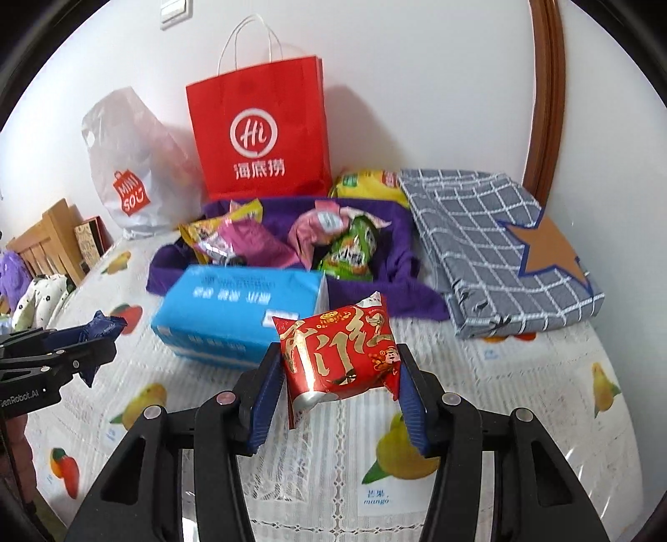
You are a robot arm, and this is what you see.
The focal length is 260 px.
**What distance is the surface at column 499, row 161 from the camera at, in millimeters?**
about 447 mm

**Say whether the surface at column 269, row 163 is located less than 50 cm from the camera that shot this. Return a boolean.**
true

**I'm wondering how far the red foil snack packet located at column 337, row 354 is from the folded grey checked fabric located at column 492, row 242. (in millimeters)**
about 323 mm

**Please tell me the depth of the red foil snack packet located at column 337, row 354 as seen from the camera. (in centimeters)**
about 10.0 cm

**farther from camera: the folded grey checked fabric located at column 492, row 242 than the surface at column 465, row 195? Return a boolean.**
false

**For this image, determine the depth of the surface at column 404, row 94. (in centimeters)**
about 38.5 cm

